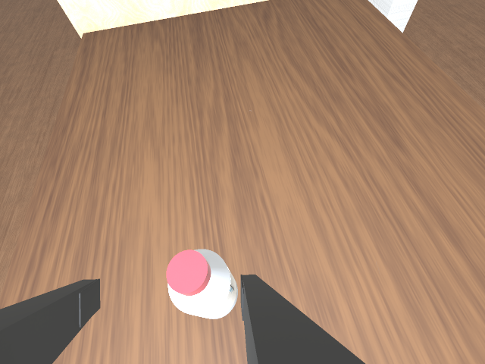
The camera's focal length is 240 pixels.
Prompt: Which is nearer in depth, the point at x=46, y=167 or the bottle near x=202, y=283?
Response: The bottle near x=202, y=283 is nearer the lens.

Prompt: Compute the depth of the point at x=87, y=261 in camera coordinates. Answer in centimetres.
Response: 30.3 cm, roughly.

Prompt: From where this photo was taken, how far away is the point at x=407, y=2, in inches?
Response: 52.9 in.

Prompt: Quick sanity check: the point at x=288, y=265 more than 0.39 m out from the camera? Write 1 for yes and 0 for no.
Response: 0

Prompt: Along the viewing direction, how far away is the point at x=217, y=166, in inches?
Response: Depth: 14.4 in.

